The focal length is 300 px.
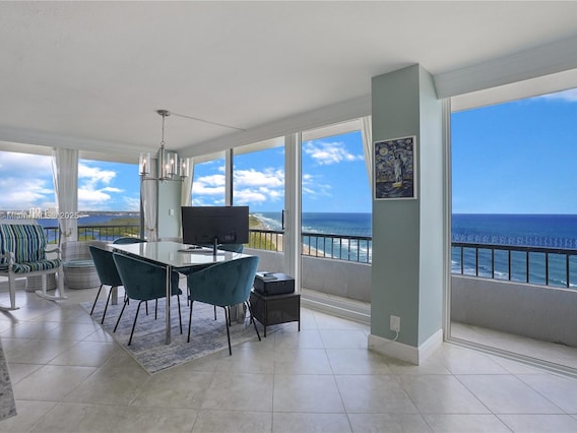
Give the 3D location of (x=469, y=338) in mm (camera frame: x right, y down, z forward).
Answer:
(1725, 1169, 2973)

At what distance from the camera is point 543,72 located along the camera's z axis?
7.43 feet

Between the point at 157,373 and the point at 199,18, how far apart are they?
2.41 metres

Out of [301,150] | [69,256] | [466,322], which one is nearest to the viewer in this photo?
[466,322]

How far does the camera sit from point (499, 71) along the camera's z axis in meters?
2.41

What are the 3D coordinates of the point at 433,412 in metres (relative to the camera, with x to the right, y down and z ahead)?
(0.86, 1.17, 1.85)

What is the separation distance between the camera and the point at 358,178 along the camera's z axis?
3654 millimetres

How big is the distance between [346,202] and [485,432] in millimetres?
2565

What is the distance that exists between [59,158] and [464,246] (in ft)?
19.6

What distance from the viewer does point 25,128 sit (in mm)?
4140

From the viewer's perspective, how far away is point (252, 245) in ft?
16.9

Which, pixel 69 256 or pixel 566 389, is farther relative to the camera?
pixel 69 256

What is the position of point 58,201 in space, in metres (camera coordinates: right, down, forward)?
(-3.72, -0.24, 4.70)

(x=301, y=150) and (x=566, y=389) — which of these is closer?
(x=566, y=389)

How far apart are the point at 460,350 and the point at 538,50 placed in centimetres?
242

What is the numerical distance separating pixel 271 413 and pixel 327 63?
2.50m

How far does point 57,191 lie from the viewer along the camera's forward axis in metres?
4.70

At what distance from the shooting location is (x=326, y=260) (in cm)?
426

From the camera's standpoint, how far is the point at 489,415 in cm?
184

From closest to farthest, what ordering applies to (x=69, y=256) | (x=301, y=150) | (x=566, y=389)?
1. (x=566, y=389)
2. (x=301, y=150)
3. (x=69, y=256)

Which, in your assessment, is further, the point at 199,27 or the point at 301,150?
the point at 301,150

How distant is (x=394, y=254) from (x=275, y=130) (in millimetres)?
2371

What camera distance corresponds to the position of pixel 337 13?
5.87 feet
